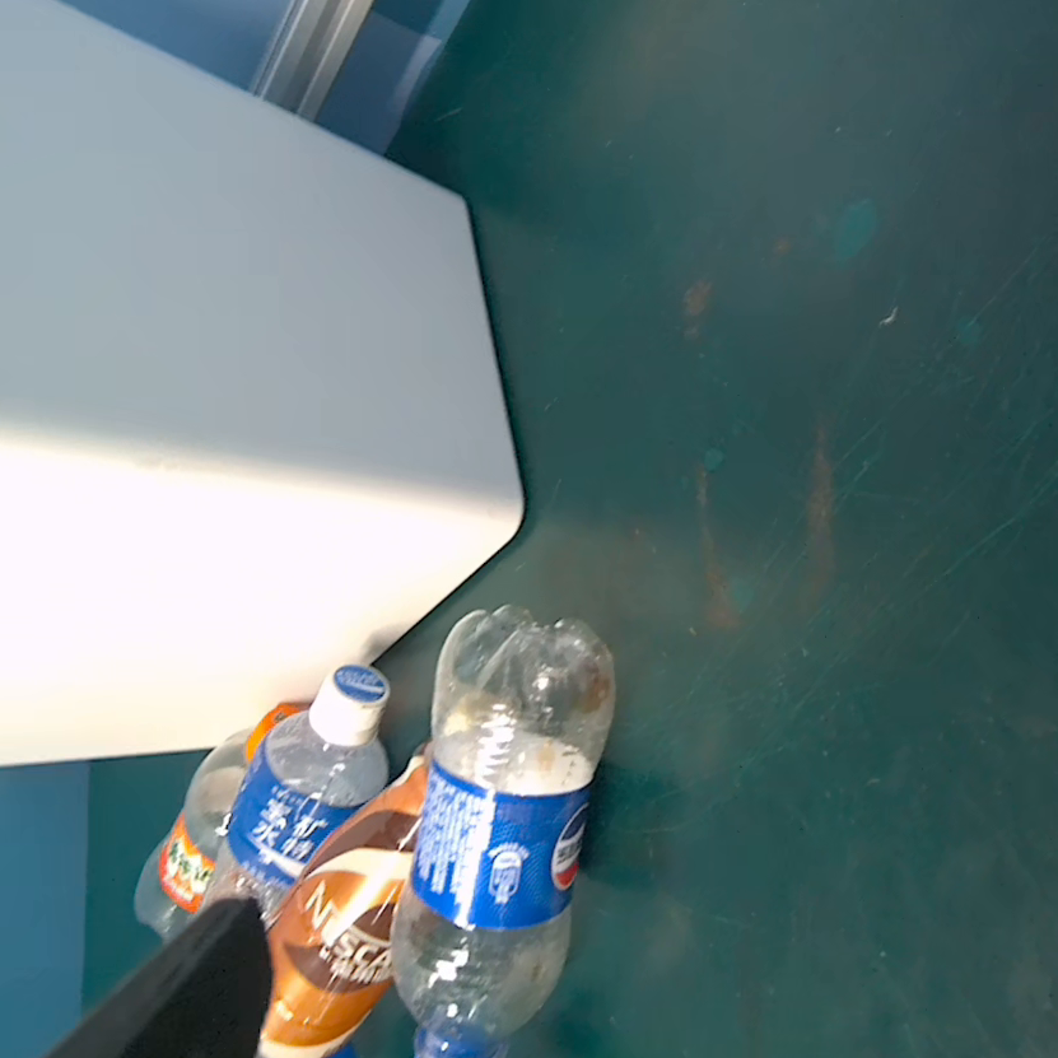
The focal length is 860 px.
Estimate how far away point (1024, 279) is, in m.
0.229
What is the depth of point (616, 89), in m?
0.379
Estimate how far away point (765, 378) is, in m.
0.289
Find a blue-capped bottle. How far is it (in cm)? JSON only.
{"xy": [522, 681], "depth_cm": 28.2}
